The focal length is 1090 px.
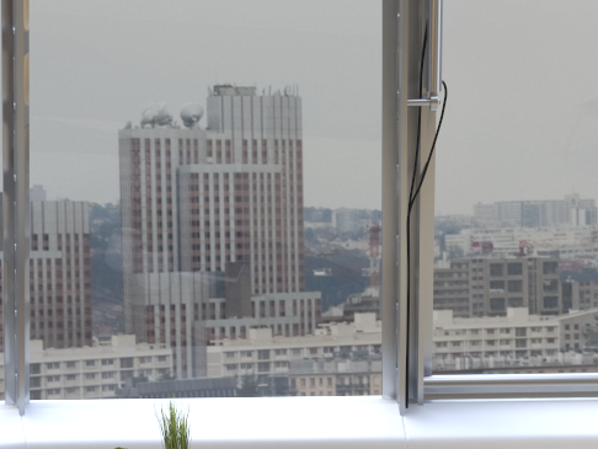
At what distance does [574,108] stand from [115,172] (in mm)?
1917

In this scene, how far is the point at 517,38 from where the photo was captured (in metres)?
4.46

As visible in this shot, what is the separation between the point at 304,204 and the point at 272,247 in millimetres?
234

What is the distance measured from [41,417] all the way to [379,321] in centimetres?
152

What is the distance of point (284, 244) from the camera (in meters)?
4.69

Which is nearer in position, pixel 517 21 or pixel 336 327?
pixel 517 21

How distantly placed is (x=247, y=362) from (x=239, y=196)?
2.48ft

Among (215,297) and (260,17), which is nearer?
(260,17)

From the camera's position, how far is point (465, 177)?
181 inches

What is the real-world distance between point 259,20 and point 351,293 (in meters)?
1.22

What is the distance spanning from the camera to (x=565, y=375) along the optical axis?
4.66 meters

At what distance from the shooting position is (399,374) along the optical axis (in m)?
4.52

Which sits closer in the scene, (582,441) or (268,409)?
(582,441)

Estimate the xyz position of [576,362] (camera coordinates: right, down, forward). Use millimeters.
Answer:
(1217, 606, 4799)

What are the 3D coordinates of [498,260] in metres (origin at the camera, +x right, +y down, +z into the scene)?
(0.85, 0.15, 4.69)

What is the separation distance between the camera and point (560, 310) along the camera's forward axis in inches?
187

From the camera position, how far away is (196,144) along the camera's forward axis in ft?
15.1

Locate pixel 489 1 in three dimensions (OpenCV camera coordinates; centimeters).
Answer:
(75, -88, 443)

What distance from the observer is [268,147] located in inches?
181

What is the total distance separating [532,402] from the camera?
4616 millimetres

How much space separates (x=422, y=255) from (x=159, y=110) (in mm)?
1241
